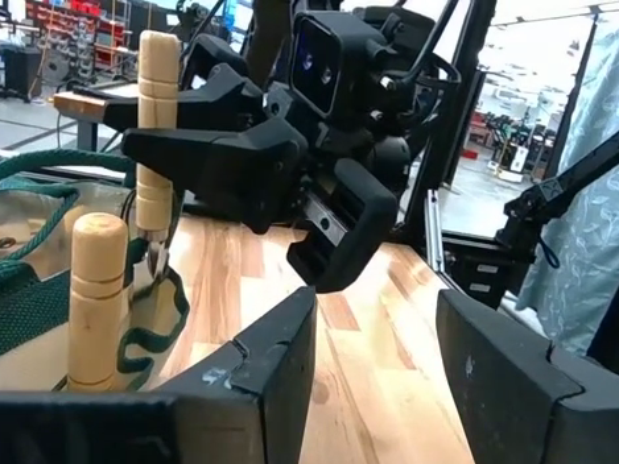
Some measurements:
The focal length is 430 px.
the pale turned wooden tool handle seen at (100, 231) lateral offset from jaws (cm; count right as positive): -9.0
the pale turned wooden tool handle seen at (100, 231) vertical misalignment, end effector frame (cm; use signs: + is up): 1.0
